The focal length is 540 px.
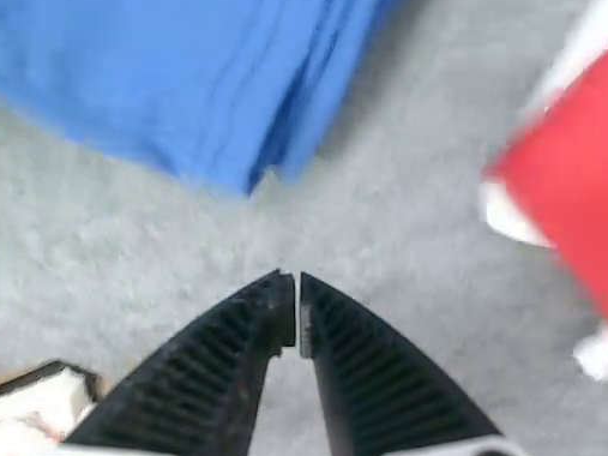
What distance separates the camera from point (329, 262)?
22.2cm

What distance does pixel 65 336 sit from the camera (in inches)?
10.21

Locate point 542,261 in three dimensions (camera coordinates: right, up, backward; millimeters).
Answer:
(93, -13, -210)

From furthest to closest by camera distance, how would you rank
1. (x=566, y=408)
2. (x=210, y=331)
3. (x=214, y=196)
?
1. (x=566, y=408)
2. (x=214, y=196)
3. (x=210, y=331)

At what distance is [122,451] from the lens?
81mm

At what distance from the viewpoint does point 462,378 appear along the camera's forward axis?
0.246 meters

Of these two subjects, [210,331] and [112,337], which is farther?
[112,337]

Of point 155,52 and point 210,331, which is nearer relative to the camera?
point 210,331

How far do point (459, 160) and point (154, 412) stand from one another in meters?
0.141

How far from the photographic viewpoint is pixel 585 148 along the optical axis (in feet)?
0.469

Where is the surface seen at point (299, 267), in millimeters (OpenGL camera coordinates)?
(-2, -16, -225)

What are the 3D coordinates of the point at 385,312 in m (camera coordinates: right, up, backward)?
(0.035, -0.036, -0.232)

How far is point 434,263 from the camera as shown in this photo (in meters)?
0.217

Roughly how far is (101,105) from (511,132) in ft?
0.467

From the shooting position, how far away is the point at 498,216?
17.8 cm

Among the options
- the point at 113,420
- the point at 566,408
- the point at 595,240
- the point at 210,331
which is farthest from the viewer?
the point at 566,408

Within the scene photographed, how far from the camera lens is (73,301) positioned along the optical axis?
248 mm

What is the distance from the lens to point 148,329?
25.2 cm

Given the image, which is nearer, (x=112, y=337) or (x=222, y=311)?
(x=222, y=311)

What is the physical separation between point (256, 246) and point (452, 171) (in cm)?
8.3

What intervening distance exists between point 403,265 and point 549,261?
5.7 centimetres

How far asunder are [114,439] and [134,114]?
0.432ft

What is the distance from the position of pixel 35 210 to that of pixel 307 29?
0.451 ft
